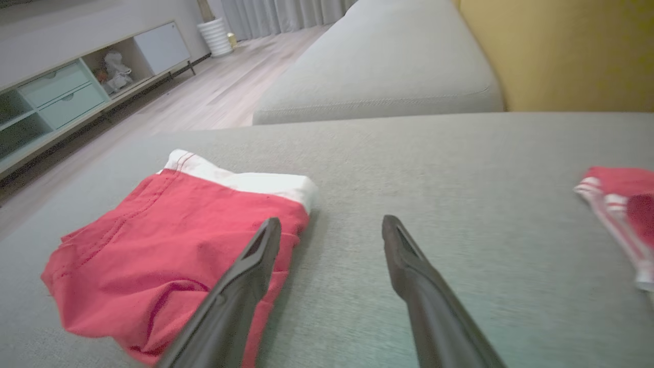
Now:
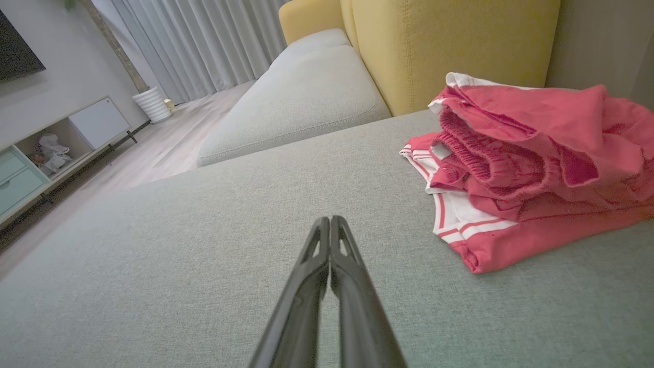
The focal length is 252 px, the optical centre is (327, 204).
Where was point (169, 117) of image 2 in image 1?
[229, 53]
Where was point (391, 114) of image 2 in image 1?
[506, 102]
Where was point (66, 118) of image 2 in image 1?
[132, 38]
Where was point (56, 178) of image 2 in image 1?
[116, 98]
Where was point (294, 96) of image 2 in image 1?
[381, 53]
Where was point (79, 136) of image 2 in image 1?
[141, 59]
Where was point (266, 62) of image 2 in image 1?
[339, 6]
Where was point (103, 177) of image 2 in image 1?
[159, 105]
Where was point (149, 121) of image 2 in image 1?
[209, 54]
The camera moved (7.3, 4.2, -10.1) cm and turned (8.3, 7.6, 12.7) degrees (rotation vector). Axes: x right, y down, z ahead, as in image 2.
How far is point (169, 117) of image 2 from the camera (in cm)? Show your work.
Same point in image 1: (229, 53)
Lens distortion: small
With the camera's turn undone = (229, 53) rotated by (-8.3, -7.6, -12.7) degrees = (169, 118)
Parallax in y = 118 - 117 = 1 px, too small to triangulate
Depth ≈ 321.9 cm
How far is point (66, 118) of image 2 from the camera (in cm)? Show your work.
Same point in image 1: (132, 38)
Lens distortion: too large to triangulate
Depth ≈ 197.5 cm
